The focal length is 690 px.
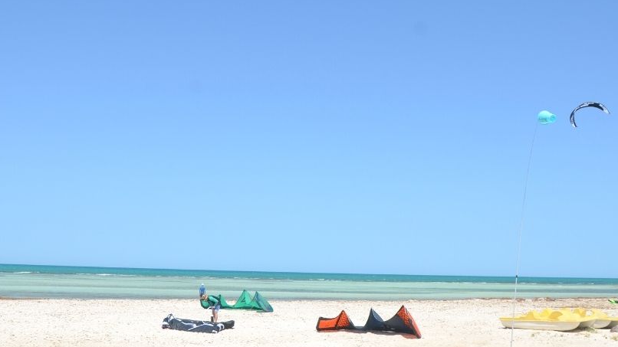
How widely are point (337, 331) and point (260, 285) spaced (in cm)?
4108

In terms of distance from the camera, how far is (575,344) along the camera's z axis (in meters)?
15.3

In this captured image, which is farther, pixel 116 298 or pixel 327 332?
pixel 116 298

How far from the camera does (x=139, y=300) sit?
28.2 meters

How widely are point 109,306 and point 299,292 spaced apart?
21162 mm

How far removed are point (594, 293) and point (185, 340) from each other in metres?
49.5

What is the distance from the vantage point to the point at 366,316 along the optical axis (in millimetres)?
22526

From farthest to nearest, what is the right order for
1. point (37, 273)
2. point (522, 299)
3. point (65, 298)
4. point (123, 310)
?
point (37, 273), point (522, 299), point (65, 298), point (123, 310)

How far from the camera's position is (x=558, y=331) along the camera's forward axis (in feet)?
57.3

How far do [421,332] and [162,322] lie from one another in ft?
22.3

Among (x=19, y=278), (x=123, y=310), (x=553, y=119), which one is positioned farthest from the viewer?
(x=19, y=278)

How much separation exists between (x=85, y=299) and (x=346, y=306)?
1107cm

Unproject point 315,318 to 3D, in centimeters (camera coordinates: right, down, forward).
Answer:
(20, 455, 2139)

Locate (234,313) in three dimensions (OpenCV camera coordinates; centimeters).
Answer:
(-240, 451, 2188)

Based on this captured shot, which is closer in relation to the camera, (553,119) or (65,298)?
(553,119)

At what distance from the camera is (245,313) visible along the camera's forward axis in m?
22.1

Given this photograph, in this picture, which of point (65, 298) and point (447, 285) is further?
point (447, 285)

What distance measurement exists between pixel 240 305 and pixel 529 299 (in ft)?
74.1

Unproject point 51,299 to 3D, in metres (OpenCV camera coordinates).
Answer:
(-10.18, 5.01, 26.82)

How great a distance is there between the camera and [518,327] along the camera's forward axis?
18.0 m

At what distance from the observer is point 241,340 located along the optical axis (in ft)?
50.3

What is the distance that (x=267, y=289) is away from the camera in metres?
48.9

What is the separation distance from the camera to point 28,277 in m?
58.0
